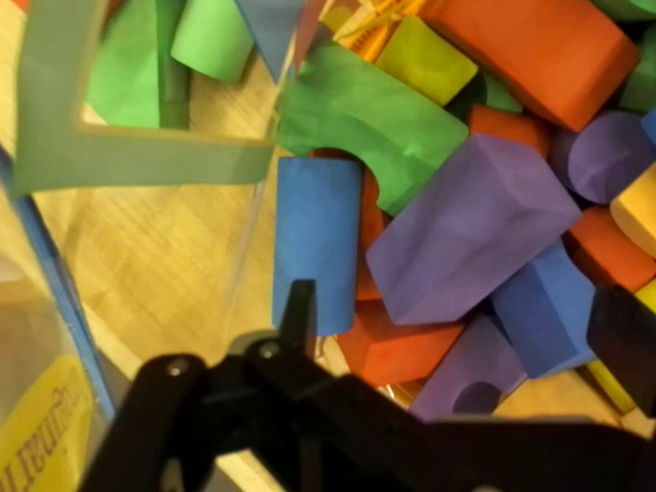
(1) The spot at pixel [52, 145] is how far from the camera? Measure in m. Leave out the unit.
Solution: 0.107
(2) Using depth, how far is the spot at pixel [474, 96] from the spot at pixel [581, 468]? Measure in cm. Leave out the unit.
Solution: 18.1
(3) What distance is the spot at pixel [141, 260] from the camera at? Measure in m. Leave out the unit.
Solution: 0.336
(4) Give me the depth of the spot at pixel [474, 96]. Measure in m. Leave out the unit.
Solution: 0.225
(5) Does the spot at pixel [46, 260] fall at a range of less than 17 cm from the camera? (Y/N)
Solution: N
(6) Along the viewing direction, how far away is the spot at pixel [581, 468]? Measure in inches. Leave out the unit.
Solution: 3.2
